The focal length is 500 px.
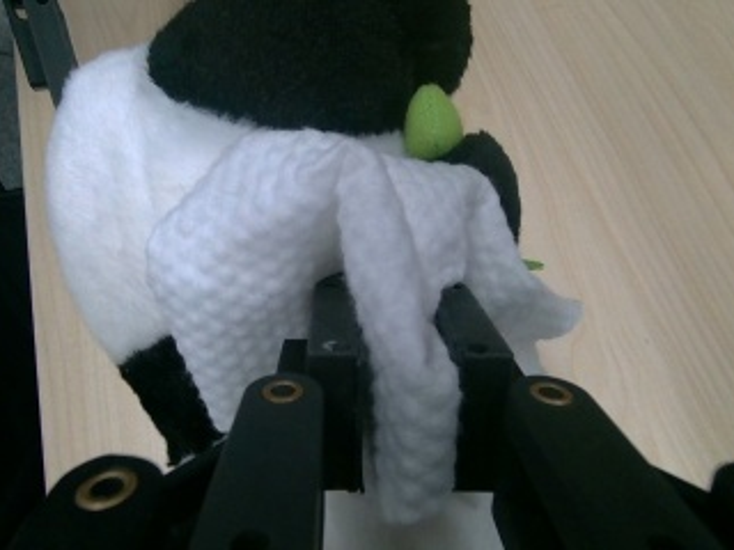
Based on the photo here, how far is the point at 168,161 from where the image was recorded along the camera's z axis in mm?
121

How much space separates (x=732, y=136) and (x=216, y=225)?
322 mm

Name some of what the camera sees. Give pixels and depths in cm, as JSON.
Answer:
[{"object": "white embossed paper wipe", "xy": [310, 250], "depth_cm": 8.9}]

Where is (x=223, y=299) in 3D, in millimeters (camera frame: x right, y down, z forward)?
(-26, 4, 88)

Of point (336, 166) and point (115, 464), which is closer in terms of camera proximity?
point (115, 464)

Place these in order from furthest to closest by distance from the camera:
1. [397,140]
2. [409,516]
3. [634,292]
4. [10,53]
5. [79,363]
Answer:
[10,53] > [634,292] > [79,363] > [397,140] > [409,516]

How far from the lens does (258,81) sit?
11.4 cm

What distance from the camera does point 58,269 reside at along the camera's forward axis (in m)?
0.236

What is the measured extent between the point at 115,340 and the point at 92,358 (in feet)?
0.341

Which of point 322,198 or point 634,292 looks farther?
point 634,292

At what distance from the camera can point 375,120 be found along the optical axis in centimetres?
12.0

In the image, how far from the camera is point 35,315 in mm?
227

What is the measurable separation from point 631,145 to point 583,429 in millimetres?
270

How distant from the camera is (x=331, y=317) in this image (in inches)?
3.32

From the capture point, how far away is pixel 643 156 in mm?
285

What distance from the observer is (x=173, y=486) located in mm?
59

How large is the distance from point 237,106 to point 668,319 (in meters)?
0.230

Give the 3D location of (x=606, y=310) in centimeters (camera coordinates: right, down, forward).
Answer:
(11.6, 1.7, 24.9)
